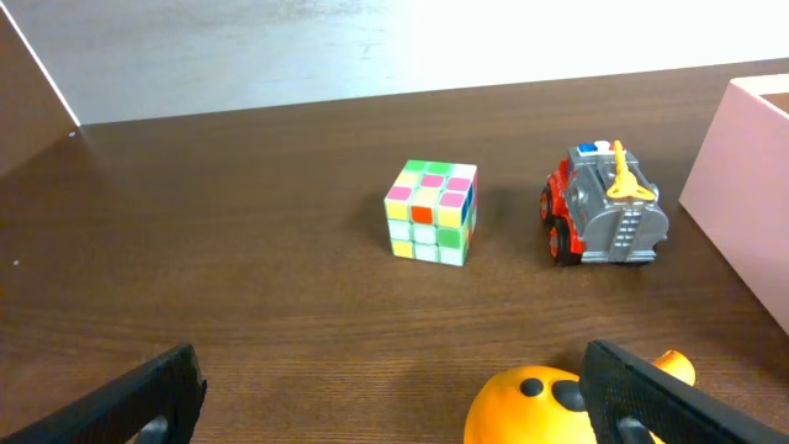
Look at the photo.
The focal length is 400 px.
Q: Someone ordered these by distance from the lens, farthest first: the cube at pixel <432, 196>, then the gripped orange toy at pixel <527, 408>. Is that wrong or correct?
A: correct
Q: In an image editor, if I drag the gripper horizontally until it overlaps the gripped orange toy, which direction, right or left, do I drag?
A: right
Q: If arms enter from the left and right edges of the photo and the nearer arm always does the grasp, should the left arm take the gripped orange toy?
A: no
